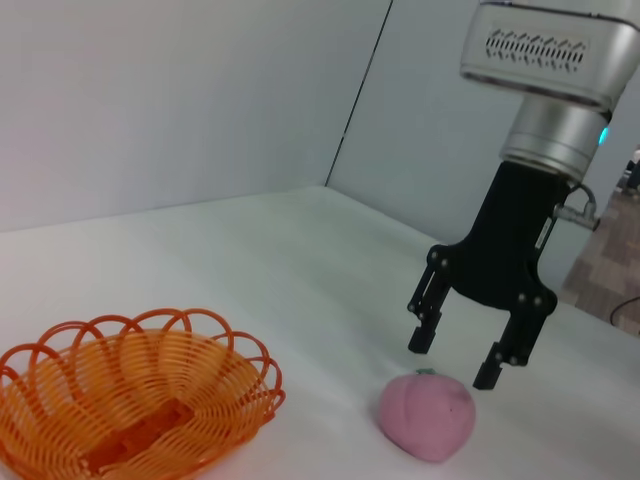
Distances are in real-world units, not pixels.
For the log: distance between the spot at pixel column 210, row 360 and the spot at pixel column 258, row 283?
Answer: 17 centimetres.
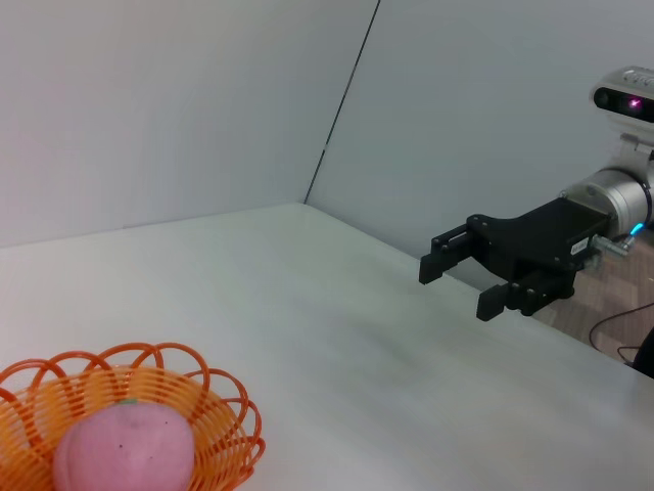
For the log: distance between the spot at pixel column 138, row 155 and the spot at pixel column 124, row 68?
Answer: 9 centimetres.
